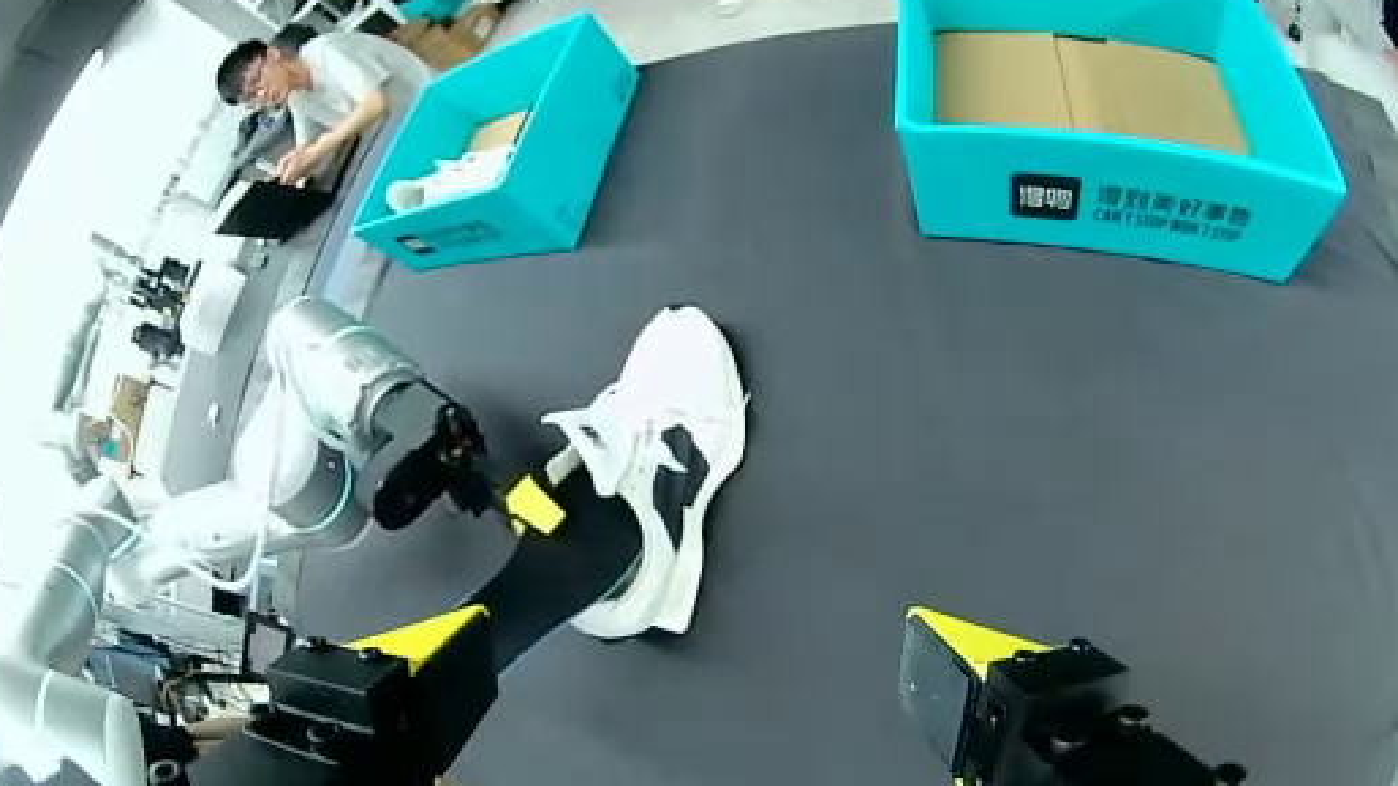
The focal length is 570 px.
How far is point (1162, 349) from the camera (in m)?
0.346
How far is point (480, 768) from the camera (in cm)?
51.6
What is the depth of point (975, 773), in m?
0.070
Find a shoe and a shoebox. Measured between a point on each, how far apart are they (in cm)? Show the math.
Shoe: pixel (662, 441), depth ~ 43.8 cm
Shoebox: pixel (1097, 96), depth ~ 40.9 cm
Gap across the image ~ 54.9 cm
Depth gap = 43.8 - 40.9 = 2.9 cm
Straight-line distance = sqrt(gap across the image**2 + depth gap**2) = sqrt(54.9**2 + 2.9**2) = 55.0 cm
